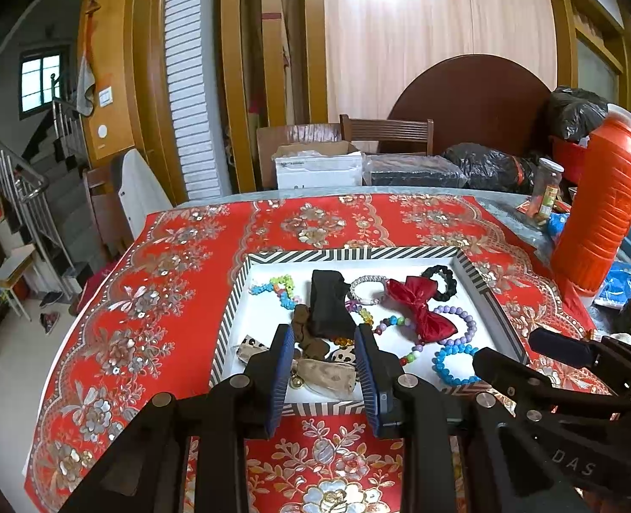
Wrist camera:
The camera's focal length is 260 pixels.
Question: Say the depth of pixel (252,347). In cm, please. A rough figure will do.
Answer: approximately 25 cm

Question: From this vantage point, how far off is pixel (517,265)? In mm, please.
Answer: approximately 379 mm

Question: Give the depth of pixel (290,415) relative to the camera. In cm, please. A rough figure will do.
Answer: approximately 21 cm

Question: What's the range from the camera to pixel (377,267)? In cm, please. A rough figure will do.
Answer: approximately 39 cm

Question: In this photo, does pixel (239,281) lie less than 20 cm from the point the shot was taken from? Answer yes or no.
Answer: no

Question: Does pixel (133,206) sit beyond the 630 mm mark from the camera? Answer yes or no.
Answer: yes

